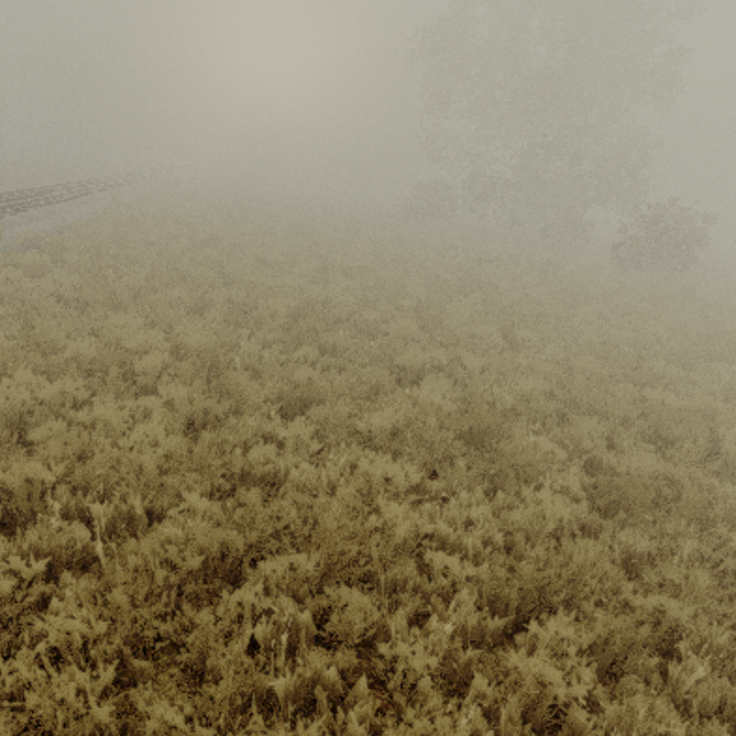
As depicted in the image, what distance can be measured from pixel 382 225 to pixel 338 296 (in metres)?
17.7

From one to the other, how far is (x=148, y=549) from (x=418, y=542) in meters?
2.55

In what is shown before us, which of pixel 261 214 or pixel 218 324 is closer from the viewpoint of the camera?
pixel 218 324

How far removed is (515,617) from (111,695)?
121 inches

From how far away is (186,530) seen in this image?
4771 millimetres

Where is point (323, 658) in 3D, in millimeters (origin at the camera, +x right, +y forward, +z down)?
(-300, 3794, 1882)

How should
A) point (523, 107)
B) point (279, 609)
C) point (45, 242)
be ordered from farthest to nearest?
point (523, 107), point (45, 242), point (279, 609)

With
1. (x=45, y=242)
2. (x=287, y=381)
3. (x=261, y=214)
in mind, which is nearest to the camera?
(x=287, y=381)

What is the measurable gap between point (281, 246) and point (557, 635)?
16902mm

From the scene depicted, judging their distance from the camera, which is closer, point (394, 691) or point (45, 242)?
point (394, 691)

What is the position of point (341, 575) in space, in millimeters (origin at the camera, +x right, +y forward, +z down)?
(-225, 4784, 1688)

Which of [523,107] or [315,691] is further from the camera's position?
[523,107]

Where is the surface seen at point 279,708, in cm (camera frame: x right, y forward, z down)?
(-57, 374, 219)

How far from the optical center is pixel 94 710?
2.94 meters

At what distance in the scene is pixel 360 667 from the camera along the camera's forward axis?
4.17 meters

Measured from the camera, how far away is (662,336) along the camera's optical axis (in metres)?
14.8

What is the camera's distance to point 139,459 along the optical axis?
5782 millimetres

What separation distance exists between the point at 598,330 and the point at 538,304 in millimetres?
2959

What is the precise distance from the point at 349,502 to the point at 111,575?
202cm

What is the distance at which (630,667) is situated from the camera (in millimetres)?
4524
